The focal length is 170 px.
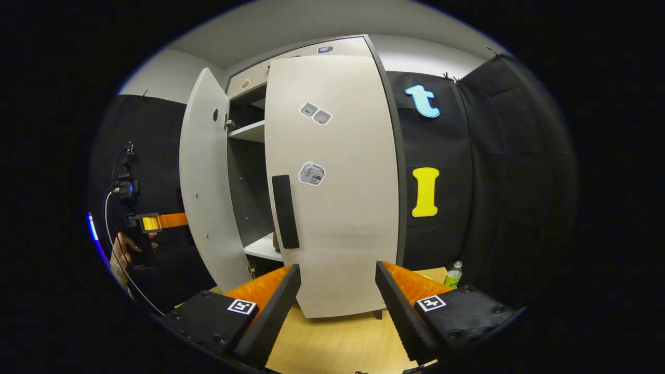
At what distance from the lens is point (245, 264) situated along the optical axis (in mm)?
475

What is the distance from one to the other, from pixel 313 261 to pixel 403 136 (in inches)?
35.86

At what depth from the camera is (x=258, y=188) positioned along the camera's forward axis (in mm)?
621

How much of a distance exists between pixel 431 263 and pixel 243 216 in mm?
1230

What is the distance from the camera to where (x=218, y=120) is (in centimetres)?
39.5

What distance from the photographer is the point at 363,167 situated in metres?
0.329

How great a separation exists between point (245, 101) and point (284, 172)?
17.17 inches

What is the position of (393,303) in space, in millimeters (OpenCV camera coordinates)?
(39, 86, 82)

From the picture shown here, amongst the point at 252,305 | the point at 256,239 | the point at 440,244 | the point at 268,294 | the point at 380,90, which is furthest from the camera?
the point at 440,244

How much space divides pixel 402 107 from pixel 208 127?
3.404 feet

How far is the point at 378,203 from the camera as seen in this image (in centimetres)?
33.5

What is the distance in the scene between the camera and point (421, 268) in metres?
0.980

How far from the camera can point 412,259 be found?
99.3cm

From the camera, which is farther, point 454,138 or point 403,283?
point 454,138

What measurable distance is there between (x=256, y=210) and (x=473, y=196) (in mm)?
1218

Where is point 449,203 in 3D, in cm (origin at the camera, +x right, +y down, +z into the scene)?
(74.0, 9.2, 88.3)

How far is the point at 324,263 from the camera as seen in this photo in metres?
0.355

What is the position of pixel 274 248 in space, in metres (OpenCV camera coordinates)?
(-0.211, 0.226, 0.520)

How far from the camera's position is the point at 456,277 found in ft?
1.382

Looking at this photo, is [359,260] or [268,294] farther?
[359,260]

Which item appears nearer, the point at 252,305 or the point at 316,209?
the point at 252,305

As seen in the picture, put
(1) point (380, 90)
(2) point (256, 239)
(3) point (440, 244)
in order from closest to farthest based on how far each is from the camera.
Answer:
(1) point (380, 90) < (2) point (256, 239) < (3) point (440, 244)

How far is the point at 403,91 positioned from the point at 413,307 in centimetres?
121.7
